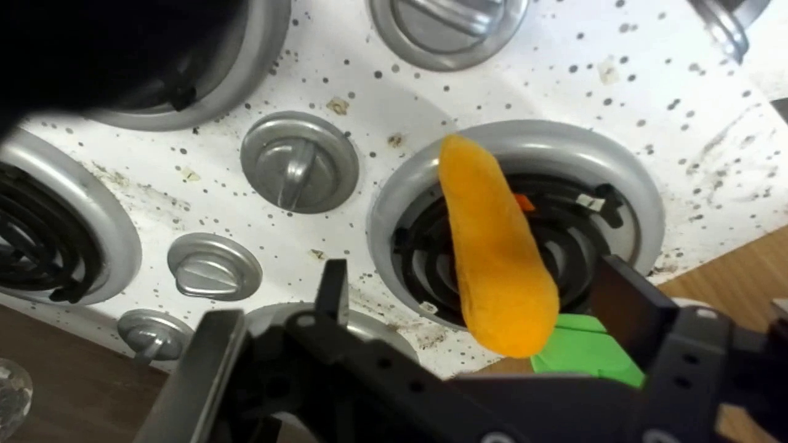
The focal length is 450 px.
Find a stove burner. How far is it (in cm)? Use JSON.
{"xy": [385, 210], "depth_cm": 20.8}
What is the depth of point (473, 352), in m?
0.29
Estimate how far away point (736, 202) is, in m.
0.19
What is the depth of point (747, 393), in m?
0.12
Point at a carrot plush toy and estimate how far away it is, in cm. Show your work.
Pixel: (498, 252)
Endpoints: (453, 252), (534, 239)
Apparent size = sqrt((534 - 453)^2 + (252 - 239)^2) = 82 px
Actual size ≈ 2.9 cm
Distance from the camera = focal length * actual size / apparent size = 450 * 2.9 / 82 = 15.9 cm
